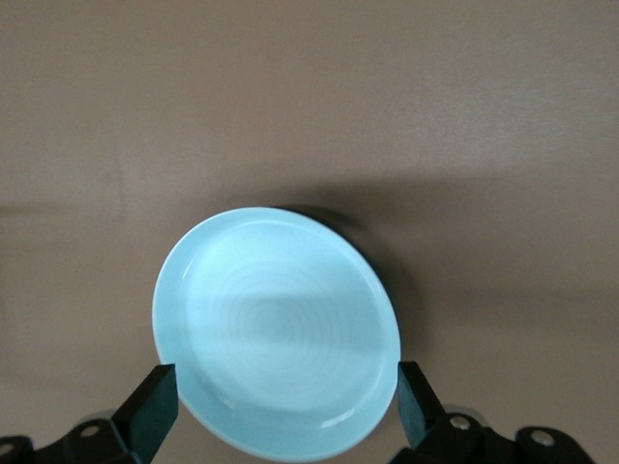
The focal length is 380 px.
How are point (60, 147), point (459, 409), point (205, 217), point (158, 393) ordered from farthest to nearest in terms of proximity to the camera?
point (60, 147) → point (205, 217) → point (459, 409) → point (158, 393)

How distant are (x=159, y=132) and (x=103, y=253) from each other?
0.392 ft

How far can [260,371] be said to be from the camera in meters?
0.290

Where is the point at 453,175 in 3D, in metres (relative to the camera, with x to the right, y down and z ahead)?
(0.087, -0.036, 0.231)

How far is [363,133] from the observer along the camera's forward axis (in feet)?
0.794

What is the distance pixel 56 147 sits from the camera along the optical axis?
1.034ft

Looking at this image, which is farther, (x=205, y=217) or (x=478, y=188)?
(x=205, y=217)

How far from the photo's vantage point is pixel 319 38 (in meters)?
0.239

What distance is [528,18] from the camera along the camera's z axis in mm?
206

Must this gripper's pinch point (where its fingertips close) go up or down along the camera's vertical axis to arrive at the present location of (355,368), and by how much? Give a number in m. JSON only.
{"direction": "down", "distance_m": 0.036}

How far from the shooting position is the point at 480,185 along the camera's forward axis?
227mm

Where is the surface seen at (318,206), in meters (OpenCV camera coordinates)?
(0.005, -0.019, 0.260)

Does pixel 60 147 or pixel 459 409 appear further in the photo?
pixel 60 147

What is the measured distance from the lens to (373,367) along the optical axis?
26.0 cm

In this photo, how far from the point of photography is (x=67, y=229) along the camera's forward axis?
328mm

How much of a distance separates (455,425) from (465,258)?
0.152m

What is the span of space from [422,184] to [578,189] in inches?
3.43

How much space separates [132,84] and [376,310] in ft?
0.811

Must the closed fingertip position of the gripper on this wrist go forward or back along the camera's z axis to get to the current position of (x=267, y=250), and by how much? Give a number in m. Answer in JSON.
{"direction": "forward", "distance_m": 0.105}

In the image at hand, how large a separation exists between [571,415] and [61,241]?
1.362 ft

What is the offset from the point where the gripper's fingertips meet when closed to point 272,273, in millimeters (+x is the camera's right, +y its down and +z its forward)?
(-18, -31, 108)

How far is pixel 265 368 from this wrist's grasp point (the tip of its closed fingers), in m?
0.135

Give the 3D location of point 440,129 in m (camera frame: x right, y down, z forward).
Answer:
(0.079, -0.064, 0.228)

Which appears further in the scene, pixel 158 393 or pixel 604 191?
pixel 604 191

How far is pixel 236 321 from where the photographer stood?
0.946 feet

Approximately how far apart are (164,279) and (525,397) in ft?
0.863

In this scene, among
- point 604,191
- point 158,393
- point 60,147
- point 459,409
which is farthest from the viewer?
point 60,147
